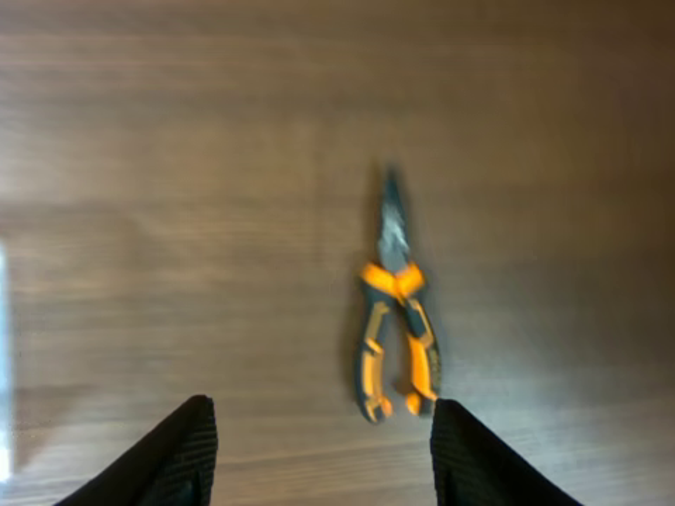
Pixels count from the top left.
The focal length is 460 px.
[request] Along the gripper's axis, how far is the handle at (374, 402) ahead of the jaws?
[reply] 15.4 centimetres.
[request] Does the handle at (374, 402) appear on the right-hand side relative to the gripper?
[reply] Yes.
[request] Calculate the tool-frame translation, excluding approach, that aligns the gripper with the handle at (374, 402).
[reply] Right by 3.1 centimetres, then down by 13.8 centimetres.
